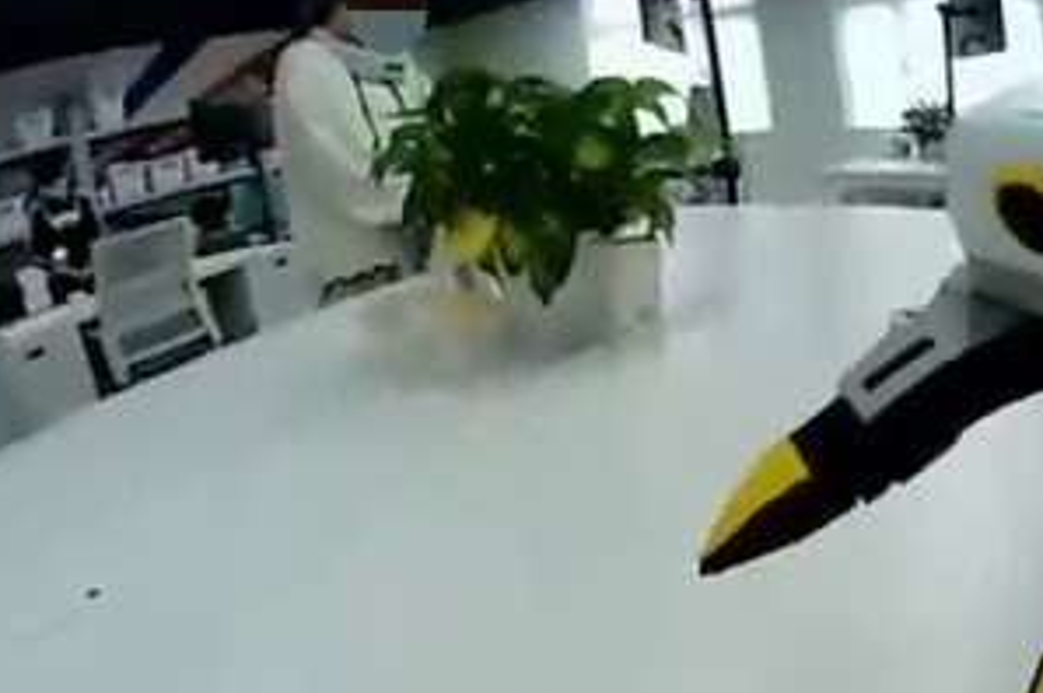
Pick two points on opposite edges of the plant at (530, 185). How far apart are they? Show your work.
Real size ≈ 29.3 cm
Edge pixels: (406, 179), (669, 193)
Size in the image = √((669 - 406)² + (193 - 179)²) = 263 px
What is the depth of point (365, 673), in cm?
35.7
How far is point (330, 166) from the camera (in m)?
1.47
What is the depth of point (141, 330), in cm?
270.7
